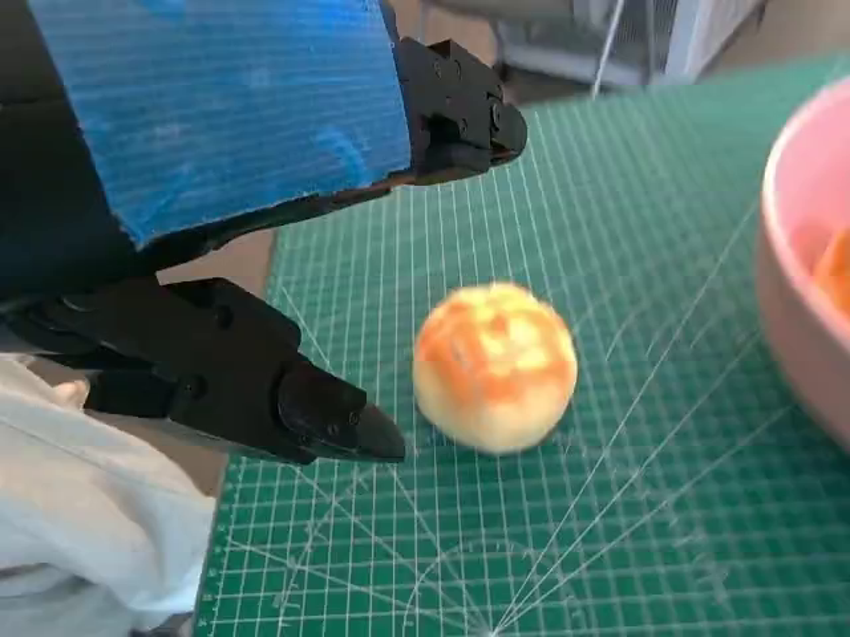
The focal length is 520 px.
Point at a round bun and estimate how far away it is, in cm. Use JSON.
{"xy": [494, 354], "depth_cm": 22.0}
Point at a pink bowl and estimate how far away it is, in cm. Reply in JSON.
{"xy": [806, 173], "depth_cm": 21.7}
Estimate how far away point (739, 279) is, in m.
0.277
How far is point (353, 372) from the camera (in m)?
0.286
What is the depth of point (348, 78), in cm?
6.7
